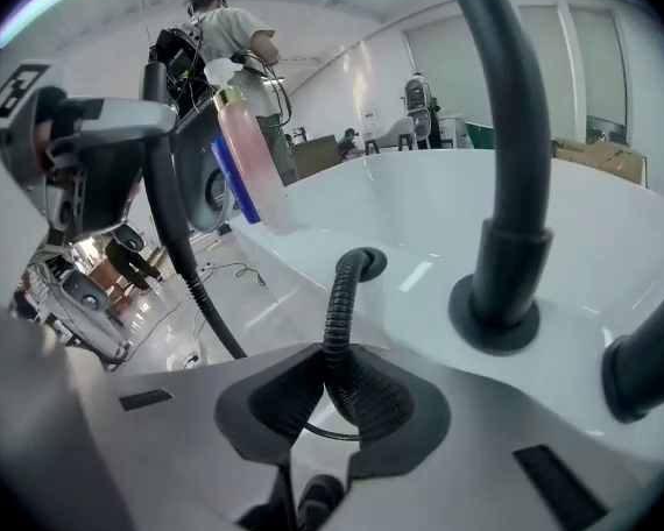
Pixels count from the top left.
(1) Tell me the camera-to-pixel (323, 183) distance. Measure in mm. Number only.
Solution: 694
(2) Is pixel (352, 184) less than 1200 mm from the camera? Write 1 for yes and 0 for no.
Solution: 1
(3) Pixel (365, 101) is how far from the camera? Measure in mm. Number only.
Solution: 2882
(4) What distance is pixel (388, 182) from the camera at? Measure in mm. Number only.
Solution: 750
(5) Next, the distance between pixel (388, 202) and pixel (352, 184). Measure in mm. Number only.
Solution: 190
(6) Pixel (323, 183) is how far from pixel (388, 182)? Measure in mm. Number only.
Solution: 307
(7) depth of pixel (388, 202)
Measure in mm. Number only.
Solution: 785
